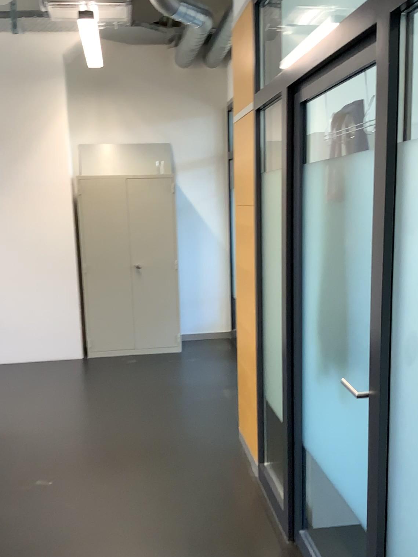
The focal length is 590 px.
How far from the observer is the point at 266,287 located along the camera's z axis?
3055mm

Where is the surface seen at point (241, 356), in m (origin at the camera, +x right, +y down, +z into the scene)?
(0.20, 0.48, 3.63)

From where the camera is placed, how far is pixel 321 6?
355 cm

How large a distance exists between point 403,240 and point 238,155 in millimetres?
1918

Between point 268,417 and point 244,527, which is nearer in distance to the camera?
point 244,527

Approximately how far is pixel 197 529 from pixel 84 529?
0.56 m

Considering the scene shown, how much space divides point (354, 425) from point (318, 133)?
1.12 meters

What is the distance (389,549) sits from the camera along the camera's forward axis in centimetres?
171

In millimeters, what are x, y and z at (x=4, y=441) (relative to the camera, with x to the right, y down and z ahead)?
(-1390, 1110, 3952)

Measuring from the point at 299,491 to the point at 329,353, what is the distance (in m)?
0.83

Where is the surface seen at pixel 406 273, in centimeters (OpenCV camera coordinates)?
(52, -1, 154)

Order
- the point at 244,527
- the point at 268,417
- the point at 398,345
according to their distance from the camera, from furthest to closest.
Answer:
1. the point at 268,417
2. the point at 244,527
3. the point at 398,345

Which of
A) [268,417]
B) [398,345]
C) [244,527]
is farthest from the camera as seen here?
[268,417]

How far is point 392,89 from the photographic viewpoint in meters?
1.55

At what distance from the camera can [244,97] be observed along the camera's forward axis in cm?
324

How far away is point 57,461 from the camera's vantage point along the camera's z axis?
3.66m

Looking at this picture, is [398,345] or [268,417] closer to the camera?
[398,345]

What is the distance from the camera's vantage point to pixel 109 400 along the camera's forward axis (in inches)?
190

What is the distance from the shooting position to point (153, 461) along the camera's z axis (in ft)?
12.0

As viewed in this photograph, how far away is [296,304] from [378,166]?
3.39 feet

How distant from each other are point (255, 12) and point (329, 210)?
1.39 m

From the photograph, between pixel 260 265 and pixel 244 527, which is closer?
pixel 244 527

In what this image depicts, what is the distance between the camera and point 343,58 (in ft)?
6.34
